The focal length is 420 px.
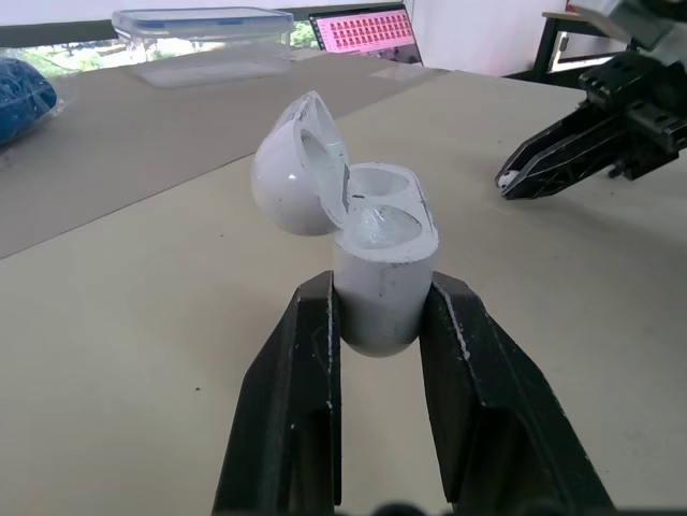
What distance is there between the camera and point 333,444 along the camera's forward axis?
0.061 meters

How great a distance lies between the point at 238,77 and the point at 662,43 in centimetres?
45.3

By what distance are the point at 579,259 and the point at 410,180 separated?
15.9 cm

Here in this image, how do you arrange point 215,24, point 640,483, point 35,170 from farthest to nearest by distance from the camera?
point 215,24 > point 35,170 > point 640,483

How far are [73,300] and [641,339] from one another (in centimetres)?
24.2

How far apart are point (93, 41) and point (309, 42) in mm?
484

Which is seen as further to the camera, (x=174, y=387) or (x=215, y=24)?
(x=215, y=24)

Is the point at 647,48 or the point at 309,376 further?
the point at 647,48

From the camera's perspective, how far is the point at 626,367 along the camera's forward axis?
0.162 meters

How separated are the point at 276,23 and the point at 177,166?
327mm

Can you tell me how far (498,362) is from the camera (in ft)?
0.214

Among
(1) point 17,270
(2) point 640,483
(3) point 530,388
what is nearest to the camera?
(3) point 530,388

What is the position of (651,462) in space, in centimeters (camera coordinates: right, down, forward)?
(9.5, 6.3, 13.0)

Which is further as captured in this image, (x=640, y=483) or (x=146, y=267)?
(x=146, y=267)

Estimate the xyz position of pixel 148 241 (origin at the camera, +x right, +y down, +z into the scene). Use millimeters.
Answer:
(-104, -10, 224)

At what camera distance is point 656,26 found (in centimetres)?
20.1

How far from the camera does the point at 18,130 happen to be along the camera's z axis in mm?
328

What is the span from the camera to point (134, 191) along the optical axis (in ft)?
0.888

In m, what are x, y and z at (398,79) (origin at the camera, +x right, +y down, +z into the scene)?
(0.073, -0.245, 0.568)

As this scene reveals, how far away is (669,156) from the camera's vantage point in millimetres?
229

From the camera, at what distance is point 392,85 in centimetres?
53.7

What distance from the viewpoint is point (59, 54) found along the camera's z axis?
26.54 inches
